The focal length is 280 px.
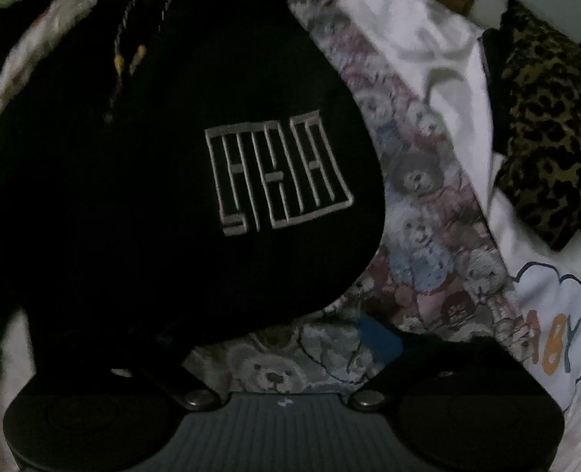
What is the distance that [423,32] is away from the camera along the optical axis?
0.24 metres

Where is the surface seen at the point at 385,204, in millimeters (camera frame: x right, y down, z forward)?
(60, -20, 173)

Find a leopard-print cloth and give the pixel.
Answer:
[545,139]

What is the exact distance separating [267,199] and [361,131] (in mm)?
84

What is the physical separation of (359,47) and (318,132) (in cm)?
10.8

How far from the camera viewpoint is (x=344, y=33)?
220 mm

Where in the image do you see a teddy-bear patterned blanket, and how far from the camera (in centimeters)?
[417,223], 16.8 centimeters

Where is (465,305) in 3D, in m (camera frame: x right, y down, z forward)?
(0.108, 0.042, 0.151)

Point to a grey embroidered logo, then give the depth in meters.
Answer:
[278, 177], 0.178 meters

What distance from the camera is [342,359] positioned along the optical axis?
0.15 meters

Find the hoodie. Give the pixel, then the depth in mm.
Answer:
(134, 216), 169 mm

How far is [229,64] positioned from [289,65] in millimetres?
50

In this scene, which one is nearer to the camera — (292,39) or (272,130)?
(272,130)

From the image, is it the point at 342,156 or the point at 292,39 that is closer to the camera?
the point at 342,156

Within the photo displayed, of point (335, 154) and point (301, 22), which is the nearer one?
point (335, 154)

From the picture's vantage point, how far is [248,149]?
183 mm

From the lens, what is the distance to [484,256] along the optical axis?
0.16m

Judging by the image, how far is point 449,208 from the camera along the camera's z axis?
17.2cm

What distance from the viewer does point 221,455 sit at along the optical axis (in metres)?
0.04

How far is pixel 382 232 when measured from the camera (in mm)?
167

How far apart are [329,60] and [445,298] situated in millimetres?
206
